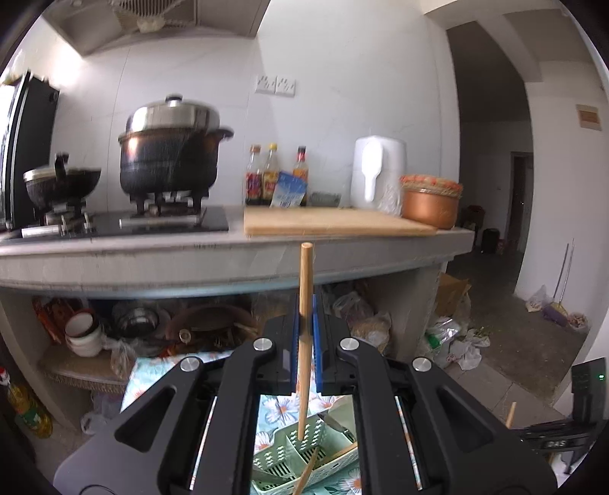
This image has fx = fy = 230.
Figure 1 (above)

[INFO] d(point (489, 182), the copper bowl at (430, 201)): 176.4 in
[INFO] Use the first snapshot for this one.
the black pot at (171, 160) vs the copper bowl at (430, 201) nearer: the black pot
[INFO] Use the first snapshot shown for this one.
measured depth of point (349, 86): 37.5 in
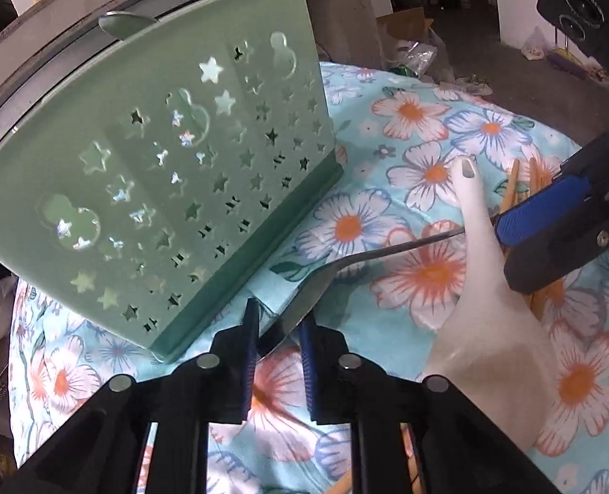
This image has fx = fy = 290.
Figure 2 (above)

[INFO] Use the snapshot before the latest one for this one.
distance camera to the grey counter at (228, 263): 14.9 in
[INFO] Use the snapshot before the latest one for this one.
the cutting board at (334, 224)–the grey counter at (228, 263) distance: 8.5 in
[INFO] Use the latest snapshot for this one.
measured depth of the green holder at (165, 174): 4.0 in
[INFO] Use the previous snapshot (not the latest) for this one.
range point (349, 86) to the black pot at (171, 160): 37.1 in
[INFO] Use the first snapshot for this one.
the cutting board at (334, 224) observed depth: 18.2 in
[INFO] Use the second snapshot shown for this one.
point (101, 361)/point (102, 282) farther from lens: point (101, 361)
